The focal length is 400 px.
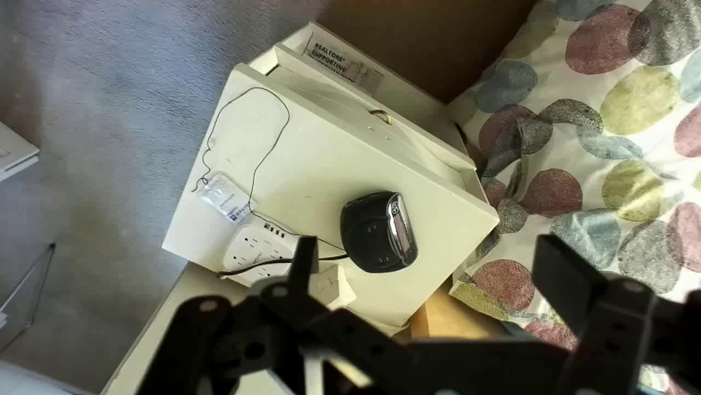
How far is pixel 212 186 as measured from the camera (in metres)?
0.636

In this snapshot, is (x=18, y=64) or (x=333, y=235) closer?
(x=333, y=235)

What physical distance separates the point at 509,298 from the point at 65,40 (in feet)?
4.719

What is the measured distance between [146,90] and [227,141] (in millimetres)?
885

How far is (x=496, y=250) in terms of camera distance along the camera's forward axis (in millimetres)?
766

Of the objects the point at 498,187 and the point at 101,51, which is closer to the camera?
the point at 498,187

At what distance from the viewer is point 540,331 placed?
0.745 meters

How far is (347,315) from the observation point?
9.7 centimetres

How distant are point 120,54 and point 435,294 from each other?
1176 mm

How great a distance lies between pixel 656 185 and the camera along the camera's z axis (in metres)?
0.716

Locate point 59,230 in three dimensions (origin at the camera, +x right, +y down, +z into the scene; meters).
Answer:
(-1.180, 0.121, 1.617)

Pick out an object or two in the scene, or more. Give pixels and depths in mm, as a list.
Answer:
- small packet [227,197]: 644 mm
- side table [306,148]: 594 mm
- power strip [255,249]: 644 mm
- white box-shaped plug [331,286]: 671 mm

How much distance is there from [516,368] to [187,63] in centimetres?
135.5

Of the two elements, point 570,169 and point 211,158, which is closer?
point 211,158

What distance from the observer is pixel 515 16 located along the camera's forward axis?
1.084 metres

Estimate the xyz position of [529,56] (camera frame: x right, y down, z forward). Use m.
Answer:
(0.382, -0.311, 0.871)

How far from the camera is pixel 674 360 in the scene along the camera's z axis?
0.113 meters

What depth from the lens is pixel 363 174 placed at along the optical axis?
607 mm
